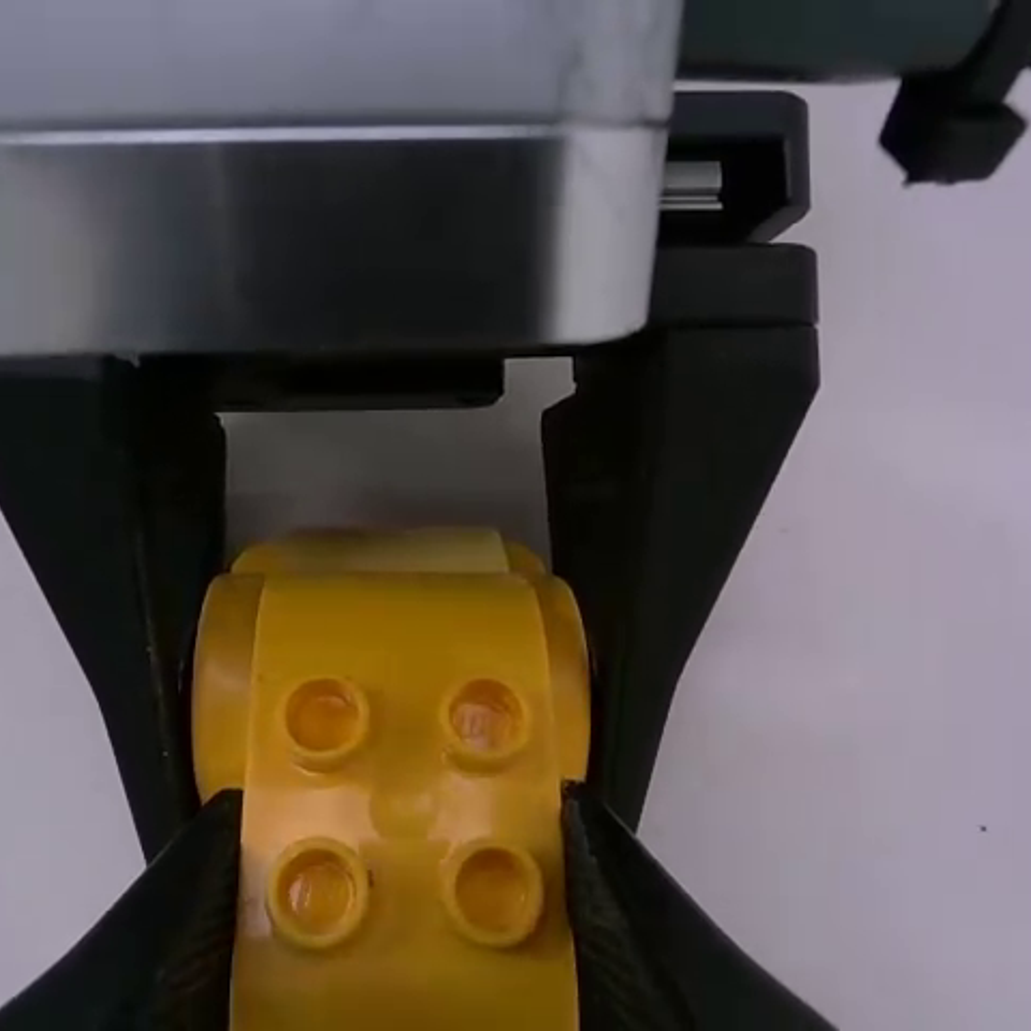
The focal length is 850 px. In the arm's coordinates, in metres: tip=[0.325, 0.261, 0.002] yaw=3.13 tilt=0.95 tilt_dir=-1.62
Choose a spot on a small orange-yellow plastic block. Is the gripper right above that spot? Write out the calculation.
Small orange-yellow plastic block: pixel (396, 718)
Going straight down, the gripper lands at: (401, 834)
Gap right in the image: about -0.001 m
Gap up in the image: about 0.010 m
Image right, in the arm's axes = (cos(yaw), sin(yaw)) = (cos(3.13), sin(3.13)) = (-1.000, 0.012)
Image up, in the arm's axes = (-sin(yaw), cos(yaw)) = (-0.012, -1.000)
Move = gap right * image right + gap up * image up = -0.001 * (-1.000, 0.012) + 0.010 * (-0.012, -1.000) = (0.001, -0.010) m
New position = tip + move = (0.325, 0.261) + (0.001, -0.010) = (0.326, 0.251) m
Length of the move = sqrt(0.001^2 + (-0.010)^2) = 0.010 m
Lined up (within 0.02 m)? 0.010 < 0.02, so yes
